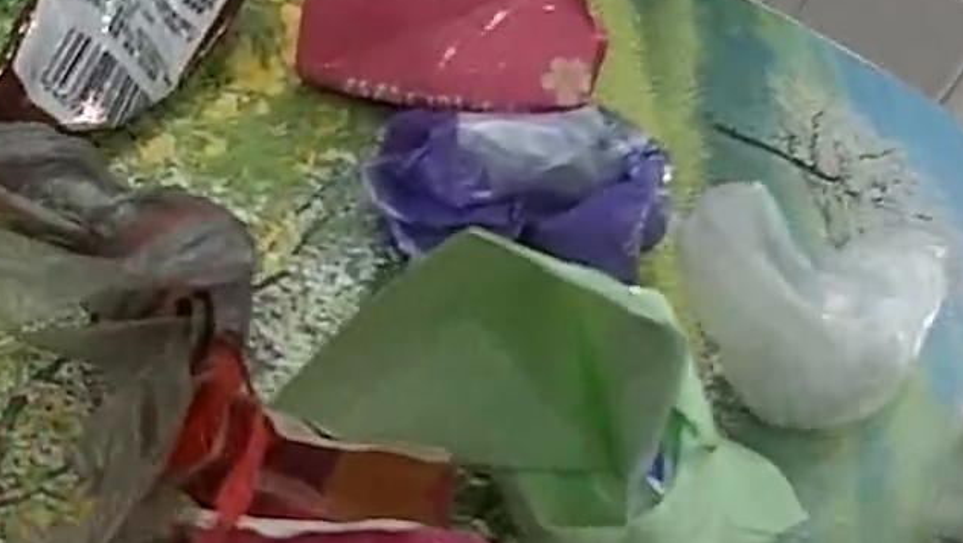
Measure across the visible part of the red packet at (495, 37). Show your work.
True size ≈ 7.0 cm
Edge pixels: (300, 23), (606, 45)
Size in pixels = √((606 - 300)² + (45 - 23)²) = 307 px
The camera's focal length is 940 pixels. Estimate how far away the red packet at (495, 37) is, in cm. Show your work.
Distance from the camera = focal length · true size / size in pixels = 940 · 7.0 / 307 = 21.4 cm
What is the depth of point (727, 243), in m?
0.152
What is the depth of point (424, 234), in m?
0.192
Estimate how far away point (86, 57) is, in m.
0.174
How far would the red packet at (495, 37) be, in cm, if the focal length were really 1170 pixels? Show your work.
Distance from the camera = focal length · true size / size in pixels = 1170 · 7.0 / 307 = 26.7 cm
